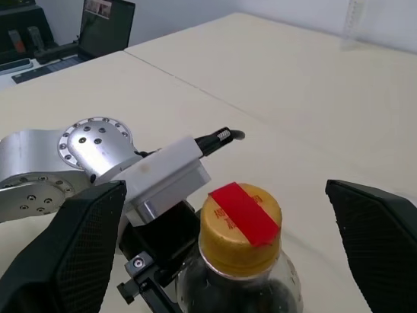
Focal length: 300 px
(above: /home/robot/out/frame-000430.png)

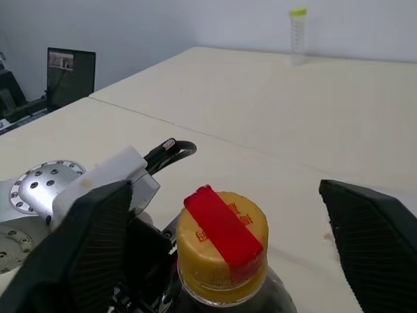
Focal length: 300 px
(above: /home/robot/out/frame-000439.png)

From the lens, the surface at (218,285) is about 8.6 centimetres away.
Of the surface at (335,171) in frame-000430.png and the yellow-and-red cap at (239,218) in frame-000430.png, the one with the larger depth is the surface at (335,171) in frame-000430.png.
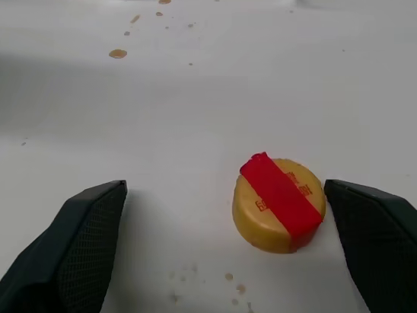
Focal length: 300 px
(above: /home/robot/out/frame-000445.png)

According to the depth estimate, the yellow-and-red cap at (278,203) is 9.7 centimetres from the camera.
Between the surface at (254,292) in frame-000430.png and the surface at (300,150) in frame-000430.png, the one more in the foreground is the surface at (254,292) in frame-000430.png.
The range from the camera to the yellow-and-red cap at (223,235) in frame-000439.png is 8.7 centimetres.
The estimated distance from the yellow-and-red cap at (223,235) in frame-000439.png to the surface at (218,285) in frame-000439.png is 1.4 centimetres.
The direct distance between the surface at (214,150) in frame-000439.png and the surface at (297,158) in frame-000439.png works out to 11.7 centimetres.
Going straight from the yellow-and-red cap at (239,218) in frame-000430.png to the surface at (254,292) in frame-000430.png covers 3.7 centimetres.
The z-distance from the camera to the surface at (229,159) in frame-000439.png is 41.9 centimetres.
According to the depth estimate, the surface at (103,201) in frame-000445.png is 8.0 centimetres from the camera.
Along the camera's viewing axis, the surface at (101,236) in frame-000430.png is 7.7 centimetres out.
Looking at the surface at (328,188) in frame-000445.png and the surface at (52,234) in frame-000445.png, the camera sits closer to the surface at (52,234) in frame-000445.png.
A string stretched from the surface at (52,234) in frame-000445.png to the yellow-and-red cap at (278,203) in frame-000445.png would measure 6.5 centimetres.
